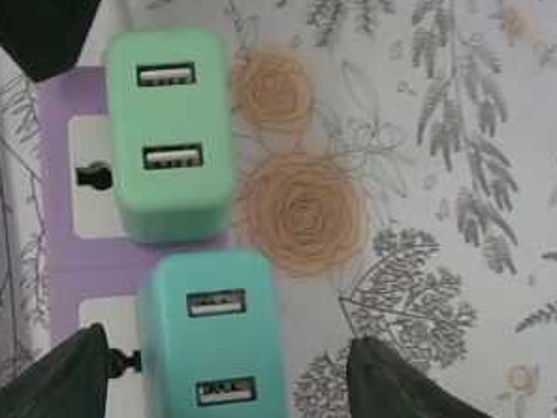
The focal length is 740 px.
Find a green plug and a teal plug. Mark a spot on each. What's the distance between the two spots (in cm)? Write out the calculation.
Green plug: at (170, 136), depth ≈ 15.4 cm
Teal plug: at (213, 349), depth ≈ 15.0 cm
Difference in the image plane ≈ 4.5 cm
Depth difference = 15.4 − 15.0 = 0.4 cm
Distance = √(difference in the image plane² + depth difference²) = √(4.5² + 0.4²) = 4.5 cm
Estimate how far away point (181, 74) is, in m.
0.158
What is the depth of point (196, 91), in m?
0.156
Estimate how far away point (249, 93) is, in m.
0.244
